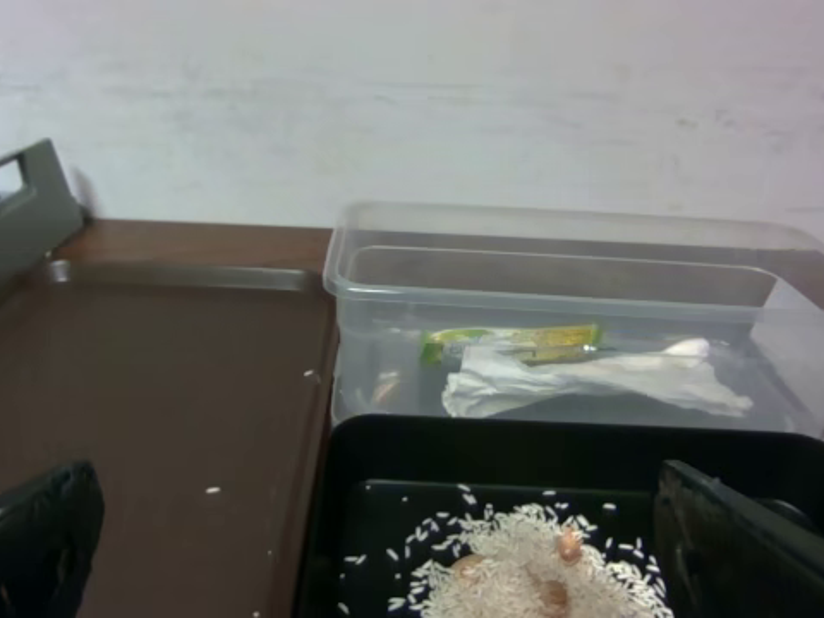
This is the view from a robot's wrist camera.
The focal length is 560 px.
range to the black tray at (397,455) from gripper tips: 0.214 m
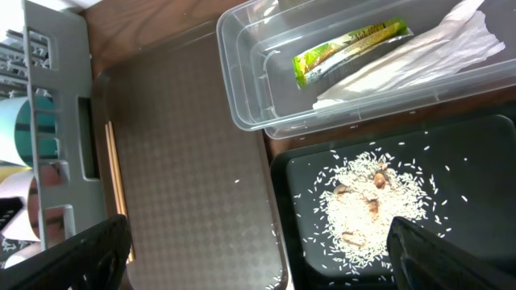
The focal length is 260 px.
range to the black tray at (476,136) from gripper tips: 0.301 m
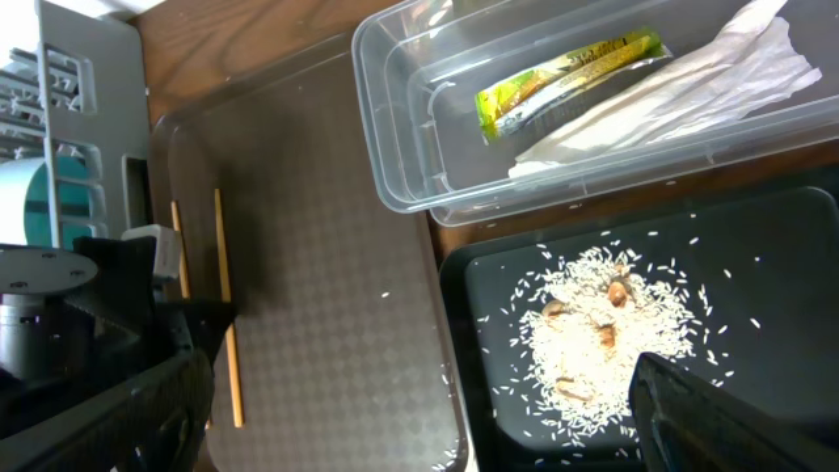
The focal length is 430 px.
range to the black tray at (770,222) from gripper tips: 0.300 m
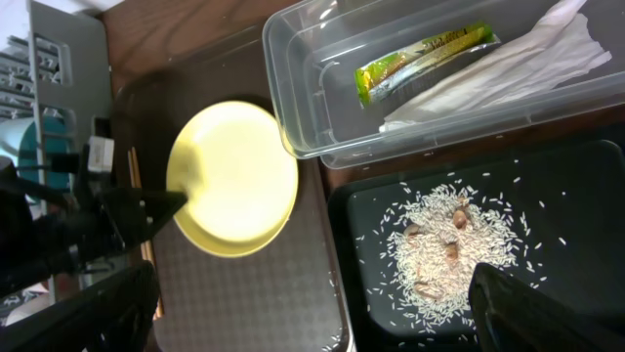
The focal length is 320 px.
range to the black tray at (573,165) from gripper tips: 0.300 m
